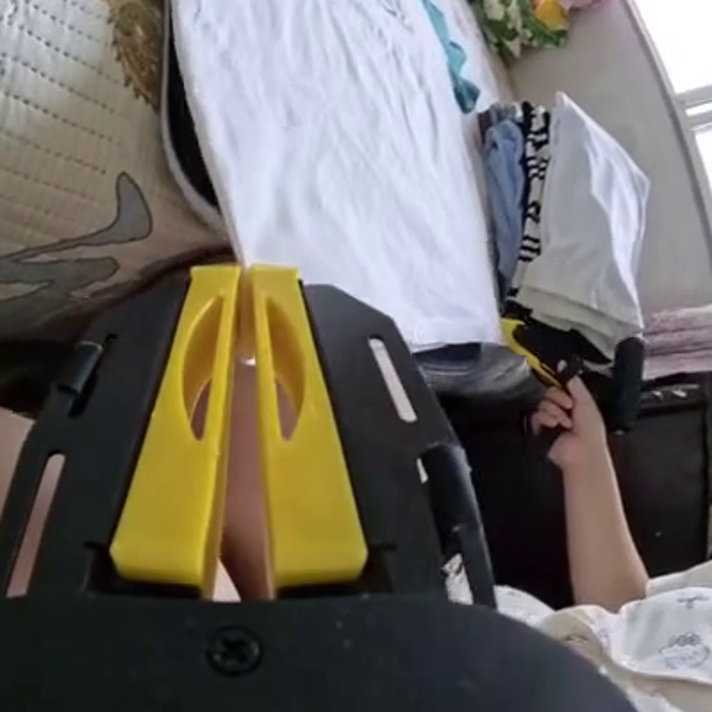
The photo places pixel (670, 45) at a depth of 2.3 m.
The photo places pixel (514, 513) at a depth of 1.3 m.
From the look of it, pixel (670, 332) is 1.8 m from the camera.
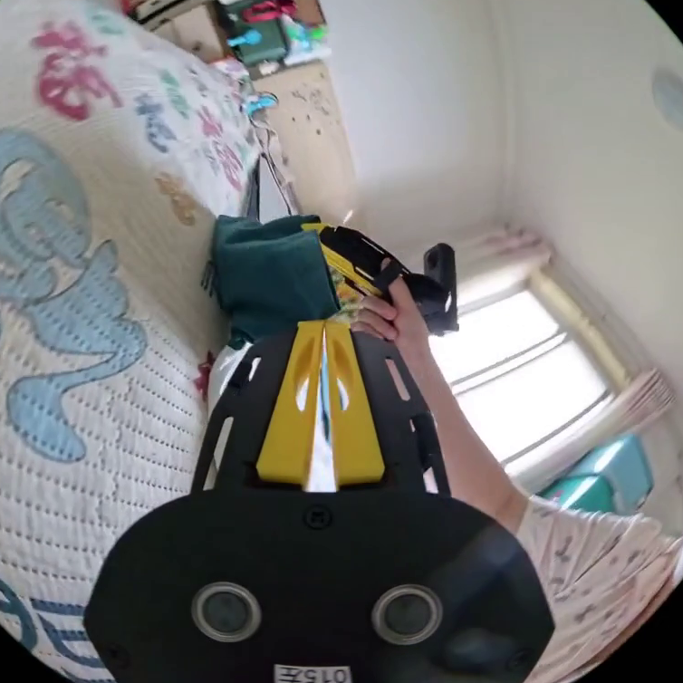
The photo places pixel (142, 370) at a depth of 0.2 m.
The photo places pixel (296, 137) at a depth of 2.1 m.
From the look of it, pixel (197, 134) is 0.4 m from the camera.
